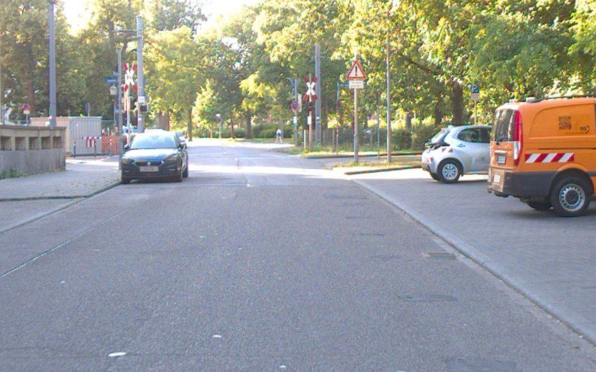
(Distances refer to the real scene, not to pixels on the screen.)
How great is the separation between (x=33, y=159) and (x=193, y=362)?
91.8 feet

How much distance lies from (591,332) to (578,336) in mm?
193

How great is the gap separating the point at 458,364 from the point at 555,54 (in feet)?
70.4

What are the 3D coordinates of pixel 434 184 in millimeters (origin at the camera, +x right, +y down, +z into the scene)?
(3534, -27, 26752)

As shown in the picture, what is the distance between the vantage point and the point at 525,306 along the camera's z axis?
30.9ft

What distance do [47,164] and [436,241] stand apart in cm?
2315

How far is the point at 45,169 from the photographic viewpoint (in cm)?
3543

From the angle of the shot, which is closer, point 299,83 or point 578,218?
point 578,218

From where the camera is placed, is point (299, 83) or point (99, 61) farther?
point (99, 61)

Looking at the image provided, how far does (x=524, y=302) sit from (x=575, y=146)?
8377 mm

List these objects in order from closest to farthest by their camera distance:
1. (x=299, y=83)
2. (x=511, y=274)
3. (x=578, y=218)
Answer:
(x=511, y=274), (x=578, y=218), (x=299, y=83)

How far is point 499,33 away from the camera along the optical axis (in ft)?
83.8

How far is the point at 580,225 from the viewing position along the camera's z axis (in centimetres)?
1568

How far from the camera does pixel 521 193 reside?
57.6 ft

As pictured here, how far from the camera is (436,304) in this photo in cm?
939

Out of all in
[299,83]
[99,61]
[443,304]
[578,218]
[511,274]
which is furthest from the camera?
[99,61]

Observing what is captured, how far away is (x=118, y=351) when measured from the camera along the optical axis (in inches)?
296

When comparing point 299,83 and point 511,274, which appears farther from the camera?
point 299,83

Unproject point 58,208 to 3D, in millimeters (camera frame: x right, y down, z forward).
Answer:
(-4974, 435, 21960)

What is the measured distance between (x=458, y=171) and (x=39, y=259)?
54.3 feet

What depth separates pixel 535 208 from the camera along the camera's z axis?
18.8 metres

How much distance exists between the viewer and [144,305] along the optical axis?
30.9ft

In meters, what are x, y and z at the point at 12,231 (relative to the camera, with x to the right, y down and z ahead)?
(-4.76, 0.71, 17.65)
